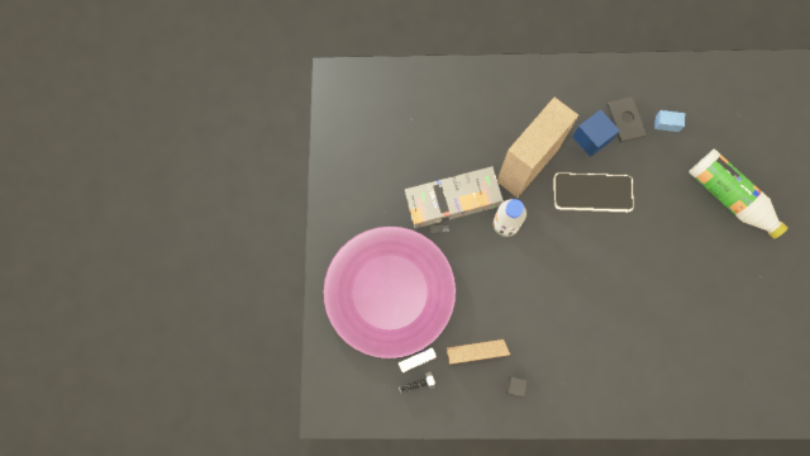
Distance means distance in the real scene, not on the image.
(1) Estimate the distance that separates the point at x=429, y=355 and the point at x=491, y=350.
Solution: 4 inches
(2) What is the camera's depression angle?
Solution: 77°
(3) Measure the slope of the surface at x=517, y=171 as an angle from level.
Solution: 90°
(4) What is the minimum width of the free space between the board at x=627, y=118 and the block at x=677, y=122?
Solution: 1 inch
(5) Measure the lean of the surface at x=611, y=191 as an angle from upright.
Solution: 90°
